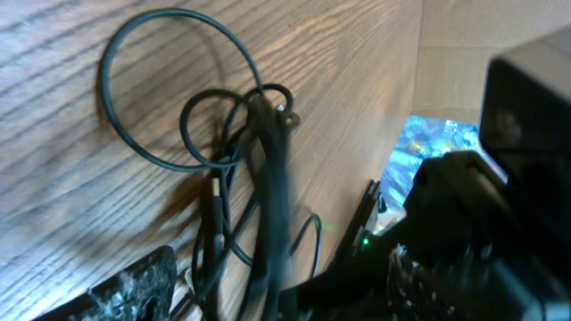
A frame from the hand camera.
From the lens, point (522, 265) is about 9.6 cm away.
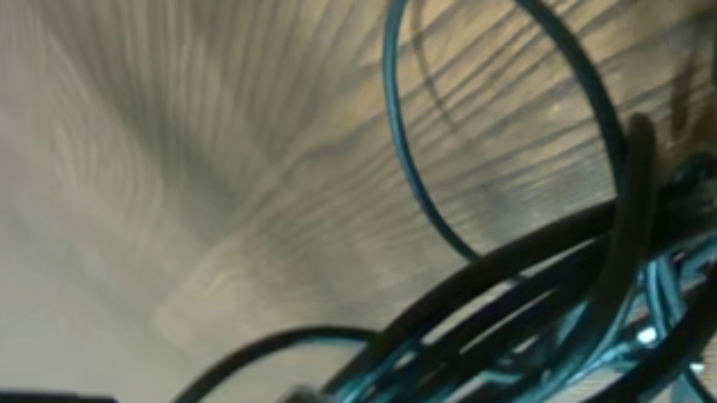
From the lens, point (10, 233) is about 91.2 cm away.
